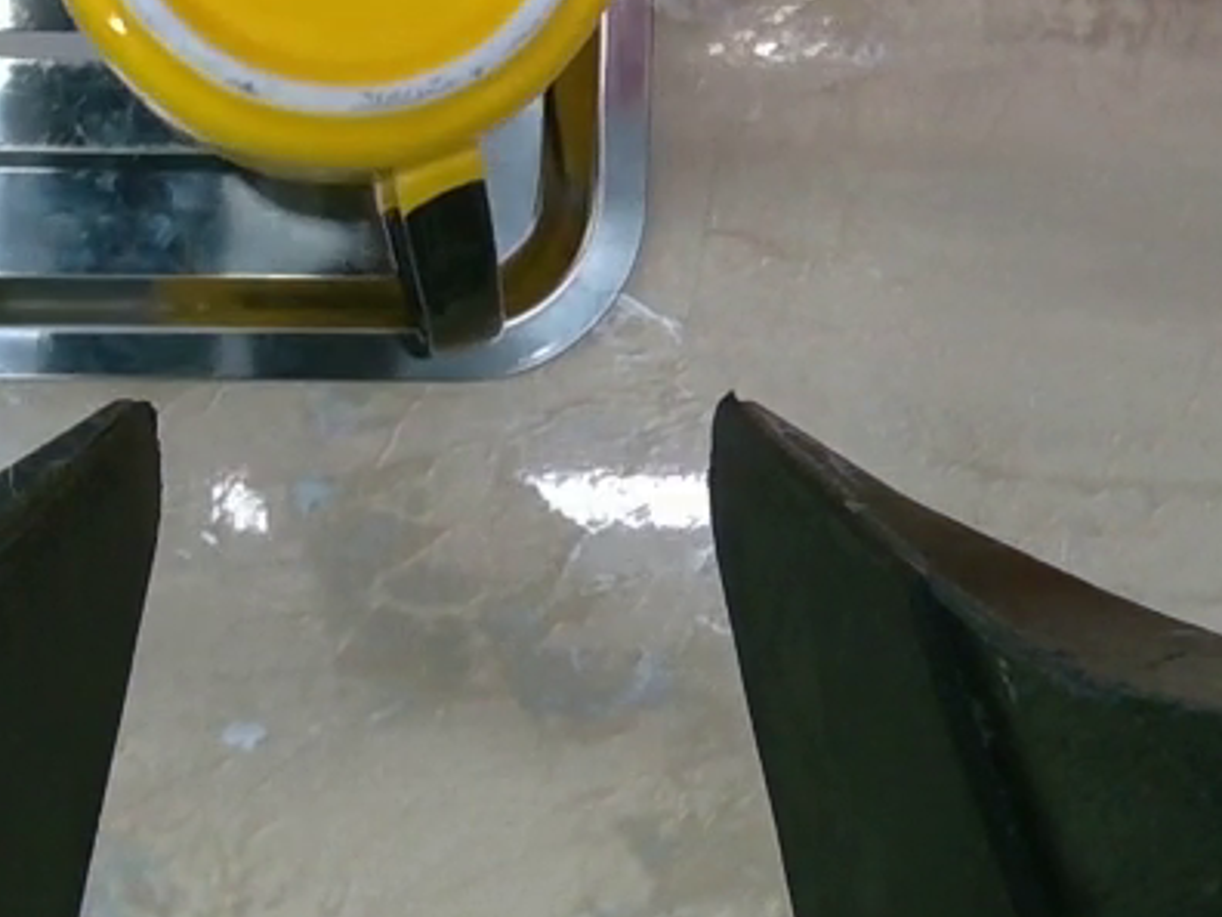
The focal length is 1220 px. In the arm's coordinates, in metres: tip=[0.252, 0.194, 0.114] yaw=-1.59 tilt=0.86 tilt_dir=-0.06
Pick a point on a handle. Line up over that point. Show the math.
Handle: pixel (436, 217)
Going straight down, the gripper lands at: (412, 365)
Error right in the picture: about 0.001 m
Error up in the picture: about 0.027 m
Picture right, in the arm's axes = (cos(yaw), sin(yaw)) = (cos(-1.59), sin(-1.59)) = (-0.019, -1.000)
Picture up, in the arm's axes = (-sin(yaw), cos(yaw)) = (1.000, -0.019)
Move = error right * picture right + error up * picture up = 0.001 * (-0.019, -1.000) + 0.027 * (1.000, -0.019) = (0.027, -0.002) m
Goal = tip + move = (0.252, 0.194) + (0.027, -0.002) = (0.279, 0.192) m
Length of the move = sqrt(0.027^2 + (-0.002)^2) = 0.027 m
Lined up before the move (within 0.02 m)? 0.027 >= 0.02, so no
